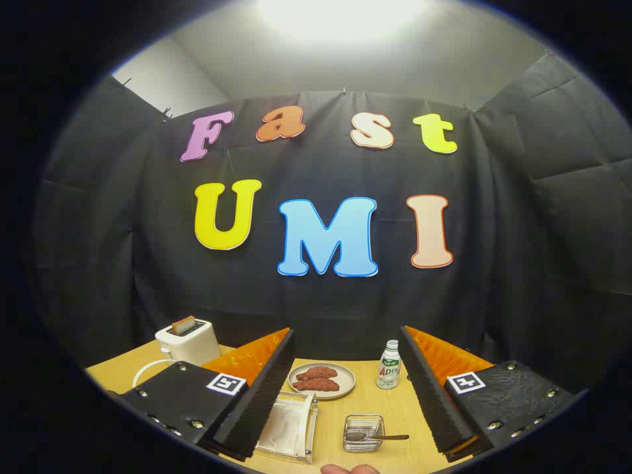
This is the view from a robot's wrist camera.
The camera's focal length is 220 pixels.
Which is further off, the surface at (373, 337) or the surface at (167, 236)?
surface at (167, 236)
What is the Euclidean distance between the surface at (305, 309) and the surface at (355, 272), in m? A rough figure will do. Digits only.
0.22
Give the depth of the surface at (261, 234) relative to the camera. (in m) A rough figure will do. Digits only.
0.75
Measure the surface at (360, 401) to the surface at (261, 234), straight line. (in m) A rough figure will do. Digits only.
0.68
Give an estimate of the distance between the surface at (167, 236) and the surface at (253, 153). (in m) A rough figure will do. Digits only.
0.55
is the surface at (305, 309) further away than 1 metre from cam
no
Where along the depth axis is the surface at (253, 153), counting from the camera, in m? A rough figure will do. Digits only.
0.80
